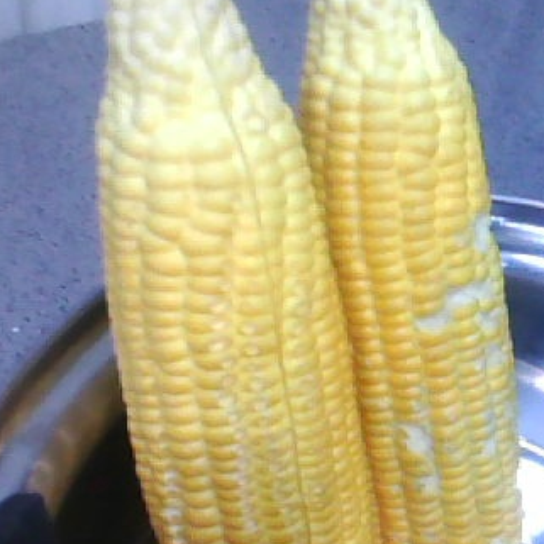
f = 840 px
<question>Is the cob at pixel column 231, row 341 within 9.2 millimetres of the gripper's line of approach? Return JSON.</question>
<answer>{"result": false}</answer>
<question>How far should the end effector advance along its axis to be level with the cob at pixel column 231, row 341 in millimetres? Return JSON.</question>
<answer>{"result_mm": 42}</answer>
